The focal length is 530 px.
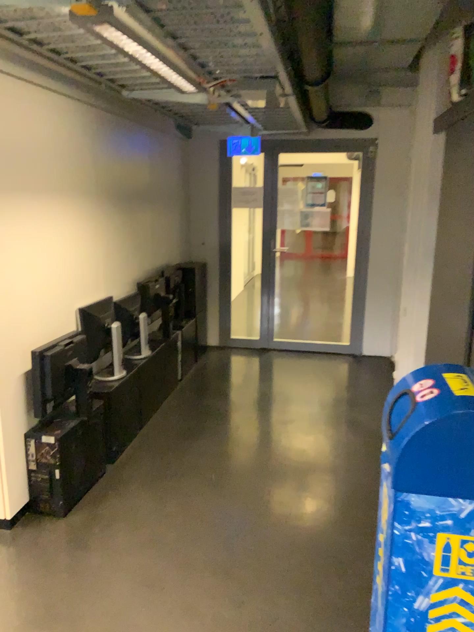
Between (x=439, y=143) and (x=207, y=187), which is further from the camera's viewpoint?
(x=207, y=187)

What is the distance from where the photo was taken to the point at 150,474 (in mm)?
3027

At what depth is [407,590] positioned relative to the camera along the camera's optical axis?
1.41 meters

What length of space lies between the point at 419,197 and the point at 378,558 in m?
2.70

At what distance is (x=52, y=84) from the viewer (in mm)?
2621

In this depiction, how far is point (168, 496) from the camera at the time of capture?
2811 millimetres

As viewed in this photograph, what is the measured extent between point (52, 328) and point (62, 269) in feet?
1.06

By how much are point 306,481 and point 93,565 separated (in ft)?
4.04

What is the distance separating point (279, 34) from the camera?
6.66ft

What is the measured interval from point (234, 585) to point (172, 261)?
319 centimetres

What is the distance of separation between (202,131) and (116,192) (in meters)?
1.49

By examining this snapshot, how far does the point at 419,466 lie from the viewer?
132 cm

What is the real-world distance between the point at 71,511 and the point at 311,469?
4.42 ft

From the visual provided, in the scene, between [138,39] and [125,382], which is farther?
[125,382]

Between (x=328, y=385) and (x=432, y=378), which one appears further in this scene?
(x=328, y=385)

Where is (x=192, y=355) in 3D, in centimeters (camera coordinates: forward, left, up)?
(497, 41, -44)

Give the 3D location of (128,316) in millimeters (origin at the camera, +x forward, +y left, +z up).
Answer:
(3600, 733, -47)

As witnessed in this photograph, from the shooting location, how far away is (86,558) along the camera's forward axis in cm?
233

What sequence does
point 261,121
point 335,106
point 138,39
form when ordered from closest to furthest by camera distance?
point 138,39
point 261,121
point 335,106

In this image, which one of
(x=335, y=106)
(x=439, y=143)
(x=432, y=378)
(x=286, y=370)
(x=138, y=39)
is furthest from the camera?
(x=286, y=370)

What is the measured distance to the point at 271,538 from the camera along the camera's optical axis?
2.48m

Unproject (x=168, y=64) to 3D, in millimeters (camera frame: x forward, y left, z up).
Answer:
(2156, 278, 999)

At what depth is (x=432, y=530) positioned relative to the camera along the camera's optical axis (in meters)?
1.36
